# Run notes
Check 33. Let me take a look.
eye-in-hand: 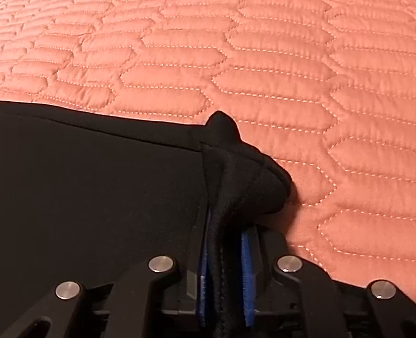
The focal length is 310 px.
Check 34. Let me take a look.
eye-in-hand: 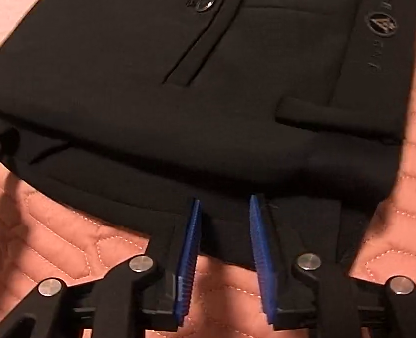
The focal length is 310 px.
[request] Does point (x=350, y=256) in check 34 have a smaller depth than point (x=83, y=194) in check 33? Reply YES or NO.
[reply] YES.
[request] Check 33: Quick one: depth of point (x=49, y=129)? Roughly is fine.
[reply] Around 7 inches.
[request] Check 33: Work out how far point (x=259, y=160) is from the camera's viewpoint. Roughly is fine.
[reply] Around 5 inches.
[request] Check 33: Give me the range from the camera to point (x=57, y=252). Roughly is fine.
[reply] Around 5 inches.
